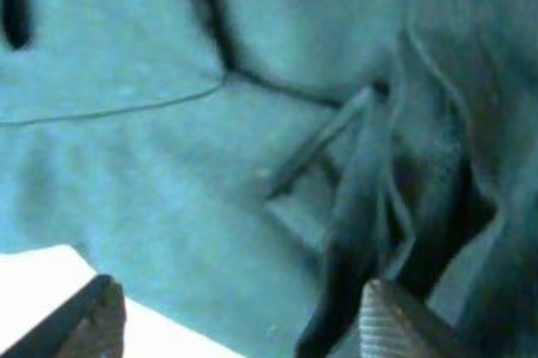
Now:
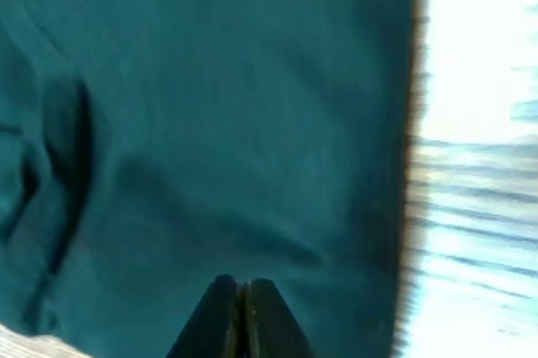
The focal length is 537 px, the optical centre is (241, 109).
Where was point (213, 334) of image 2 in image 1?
on the gripper
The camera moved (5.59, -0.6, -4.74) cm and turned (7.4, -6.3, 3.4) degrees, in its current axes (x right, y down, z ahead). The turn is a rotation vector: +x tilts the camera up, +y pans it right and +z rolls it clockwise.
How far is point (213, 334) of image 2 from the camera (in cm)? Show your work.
In image 1: it moves with the camera, so can't triangulate
Depth ≈ 7.0 cm
